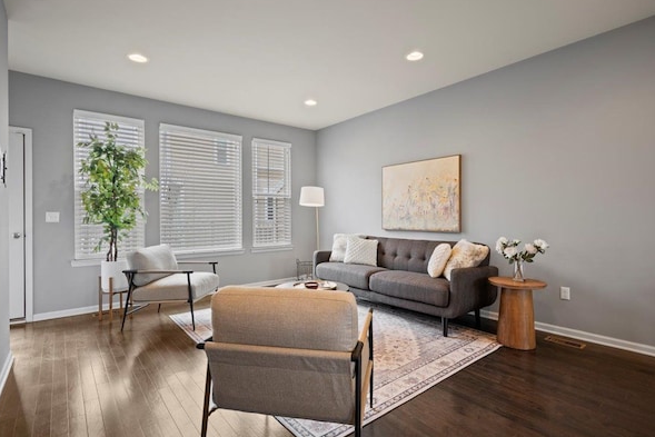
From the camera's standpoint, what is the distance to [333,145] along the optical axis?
6.05 meters

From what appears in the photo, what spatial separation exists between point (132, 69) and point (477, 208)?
4210 millimetres

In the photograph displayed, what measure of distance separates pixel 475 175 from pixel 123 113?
453 cm

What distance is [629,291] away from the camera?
2.94m

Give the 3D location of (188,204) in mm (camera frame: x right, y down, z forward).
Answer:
(-2041, -211, 4970)

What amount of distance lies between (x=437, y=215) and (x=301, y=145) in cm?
298

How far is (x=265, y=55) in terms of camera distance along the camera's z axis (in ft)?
11.2

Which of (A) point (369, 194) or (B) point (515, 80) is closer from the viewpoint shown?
(B) point (515, 80)

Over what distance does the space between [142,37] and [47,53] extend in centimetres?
116

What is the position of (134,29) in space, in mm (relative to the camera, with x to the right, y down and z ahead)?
(-1666, -1627, 2926)

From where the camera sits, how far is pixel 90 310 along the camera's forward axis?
4177 millimetres

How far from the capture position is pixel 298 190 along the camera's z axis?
618 centimetres

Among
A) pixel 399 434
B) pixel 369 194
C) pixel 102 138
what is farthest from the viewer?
pixel 369 194

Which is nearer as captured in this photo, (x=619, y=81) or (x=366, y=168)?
(x=619, y=81)

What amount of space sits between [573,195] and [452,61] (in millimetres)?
1804

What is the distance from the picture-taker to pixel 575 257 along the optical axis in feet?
10.7

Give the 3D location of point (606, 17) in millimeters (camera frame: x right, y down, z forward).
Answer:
(2320, -1672, 2818)

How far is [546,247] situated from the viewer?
3163mm

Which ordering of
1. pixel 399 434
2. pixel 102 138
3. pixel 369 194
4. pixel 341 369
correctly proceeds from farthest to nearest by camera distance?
pixel 369 194, pixel 102 138, pixel 399 434, pixel 341 369

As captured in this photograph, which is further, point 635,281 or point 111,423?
point 635,281

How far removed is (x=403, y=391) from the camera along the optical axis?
2.25 metres

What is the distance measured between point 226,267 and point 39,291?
2.23m

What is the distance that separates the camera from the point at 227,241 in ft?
17.6
